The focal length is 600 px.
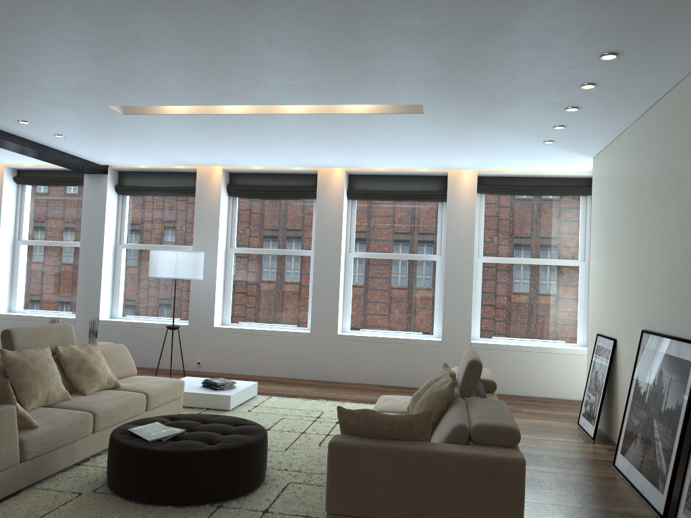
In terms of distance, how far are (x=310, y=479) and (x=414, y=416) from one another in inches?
55.8

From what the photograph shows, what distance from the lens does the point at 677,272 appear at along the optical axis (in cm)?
430

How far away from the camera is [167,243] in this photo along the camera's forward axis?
30.6 feet

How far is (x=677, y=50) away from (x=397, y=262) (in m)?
5.21

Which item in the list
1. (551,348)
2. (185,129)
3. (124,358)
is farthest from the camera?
(551,348)

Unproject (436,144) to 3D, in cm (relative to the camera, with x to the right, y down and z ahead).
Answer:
(101, -128, 669)

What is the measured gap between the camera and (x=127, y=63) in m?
4.54

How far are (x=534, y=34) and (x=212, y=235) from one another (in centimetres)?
609

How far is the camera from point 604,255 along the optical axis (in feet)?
20.7

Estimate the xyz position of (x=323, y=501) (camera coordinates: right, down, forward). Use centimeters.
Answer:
(-14, 154, 381)

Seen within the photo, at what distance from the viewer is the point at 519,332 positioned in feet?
27.3

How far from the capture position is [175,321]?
9.19 meters

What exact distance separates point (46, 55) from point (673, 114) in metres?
4.70

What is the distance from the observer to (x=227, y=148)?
7.36m

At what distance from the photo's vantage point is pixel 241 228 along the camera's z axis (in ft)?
29.9

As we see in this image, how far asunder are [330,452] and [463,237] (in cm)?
550

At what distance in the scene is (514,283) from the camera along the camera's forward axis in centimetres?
838

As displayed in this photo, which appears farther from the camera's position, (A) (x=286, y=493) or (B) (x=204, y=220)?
(B) (x=204, y=220)

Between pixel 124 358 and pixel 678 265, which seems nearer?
pixel 678 265

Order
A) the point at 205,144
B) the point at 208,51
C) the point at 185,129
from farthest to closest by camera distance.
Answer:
the point at 205,144 > the point at 185,129 > the point at 208,51

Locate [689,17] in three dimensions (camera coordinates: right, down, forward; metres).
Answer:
(1.94, -1.36, 3.37)

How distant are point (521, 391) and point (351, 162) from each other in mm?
3793

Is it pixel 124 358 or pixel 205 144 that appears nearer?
pixel 124 358
